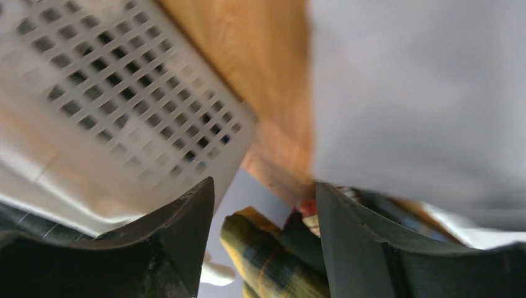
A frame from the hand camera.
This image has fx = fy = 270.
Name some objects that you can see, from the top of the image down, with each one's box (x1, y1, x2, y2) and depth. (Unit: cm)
- white plastic laundry basket: [0, 0, 255, 214], 15.4 cm
- white cloth: [310, 0, 526, 230], 9.5 cm
- white cloth: [0, 102, 145, 237], 11.3 cm
- white cloth: [423, 204, 526, 250], 13.3 cm
- yellow plaid cloth: [220, 207, 330, 298], 23.4 cm
- dark green cloth: [279, 212, 326, 276], 22.3 cm
- white cloth: [200, 251, 236, 286], 16.9 cm

